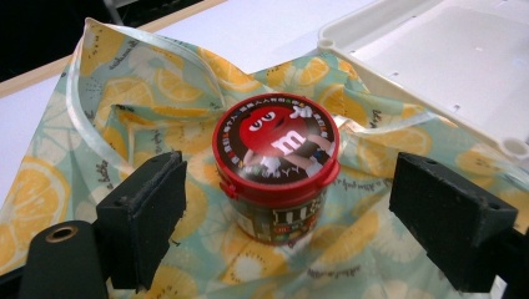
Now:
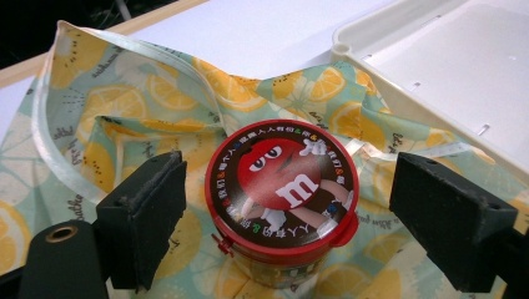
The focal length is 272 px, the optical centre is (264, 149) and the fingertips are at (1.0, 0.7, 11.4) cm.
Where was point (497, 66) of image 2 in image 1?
[466, 56]
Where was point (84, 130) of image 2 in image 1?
[101, 117]
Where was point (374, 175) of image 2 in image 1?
[358, 147]
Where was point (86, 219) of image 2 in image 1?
[112, 181]
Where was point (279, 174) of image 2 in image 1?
[273, 131]
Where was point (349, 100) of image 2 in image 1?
[333, 82]
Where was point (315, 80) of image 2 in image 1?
[302, 68]
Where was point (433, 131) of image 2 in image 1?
[406, 106]
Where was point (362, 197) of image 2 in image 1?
[348, 166]
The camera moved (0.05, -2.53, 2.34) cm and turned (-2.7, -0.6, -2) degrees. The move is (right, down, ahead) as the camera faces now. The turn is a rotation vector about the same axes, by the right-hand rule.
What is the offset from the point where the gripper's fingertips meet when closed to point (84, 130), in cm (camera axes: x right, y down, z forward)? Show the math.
Same point in image 1: (101, 117)
Lens distortion: small
Corrected for the turn = (101, 117) rotated by (2.7, 0.6, 2) degrees = (105, 99)
Parallax in y = 99 - 130 = -31 px
Pixels from centre = 99 - 149 = -50 px
Depth = (focal length * move down - pixels from centre * move ahead) / parallax = (272 * (-2.53) - (-50) * 2.34) / (-31) = (-688.16 - (-117)) / (-31) = -571.16 / (-31) = 18.4 cm
Right of the camera = (x - centre x) * depth / focal length = (84 - 264) * 18.4 / 272 = -12.2 cm
Down from the camera = (y - centre y) * depth / focal length = (130 - 149) * 18.4 / 272 = -1.3 cm
Offset = (right, down, depth) - fingertips = (-12.2, -1.3, 18.4) - (1.0, 0.7, 11.4) = (-13.2, -2.0, 7.0) cm
Between the fingers? no
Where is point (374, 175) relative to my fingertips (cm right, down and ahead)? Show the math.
Same point in image 1: (358, 147)
Lens distortion: small
Corrected for the turn = (358, 147) rotated by (2.7, 0.6, 2) degrees = (362, 137)
Parallax in y = 137 - 175 = -38 px
Pixels from centre = 137 - 149 = -12 px
Depth = (focal length * move down - pixels from centre * move ahead) / parallax = (272 * (-2.53) - (-12) * 2.34) / (-38) = (-688.16 - (-28.08)) / (-38) = -660.08 / (-38) = 17.4 cm
Right of the camera = (x - centre x) * depth / focal length = (374 - 264) * 17.4 / 272 = 7.0 cm
Down from the camera = (y - centre y) * depth / focal length = (175 - 149) * 17.4 / 272 = 1.7 cm
Offset = (right, down, depth) - fingertips = (7.0, 1.7, 17.4) - (1.0, 0.7, 11.4) = (6.0, 1.0, 6.0) cm
Between the fingers? no
